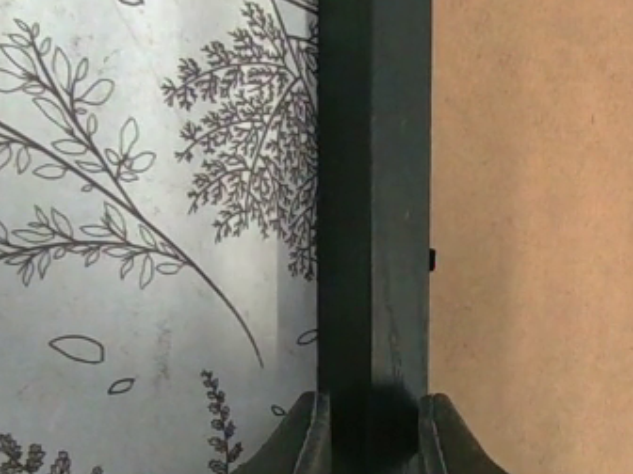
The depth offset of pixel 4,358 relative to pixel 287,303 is -0.031 m.
